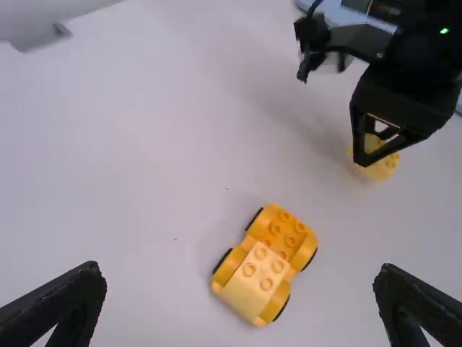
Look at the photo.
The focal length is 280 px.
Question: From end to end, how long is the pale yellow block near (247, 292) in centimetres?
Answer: ~5.1 centimeters

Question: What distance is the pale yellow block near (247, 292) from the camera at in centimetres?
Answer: ~20.6 centimeters

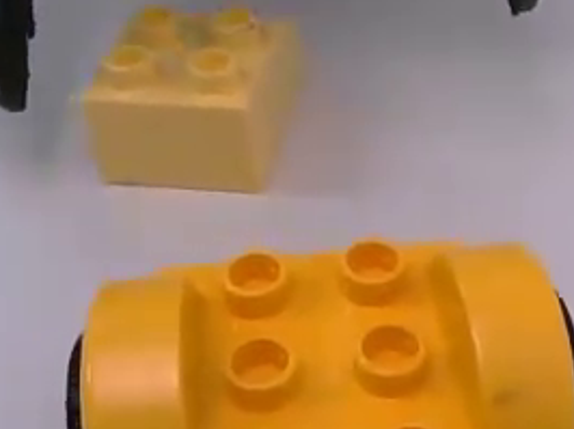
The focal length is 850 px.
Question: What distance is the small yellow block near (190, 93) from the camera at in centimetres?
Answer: ~15.4 centimeters

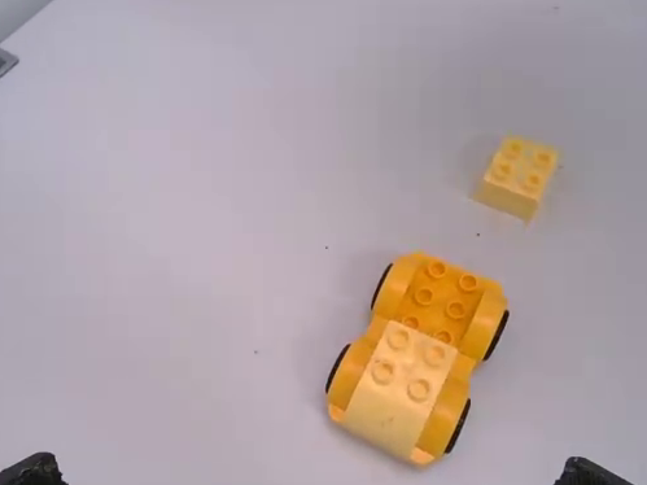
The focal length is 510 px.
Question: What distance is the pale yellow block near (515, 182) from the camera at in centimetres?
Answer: ~27.0 centimeters

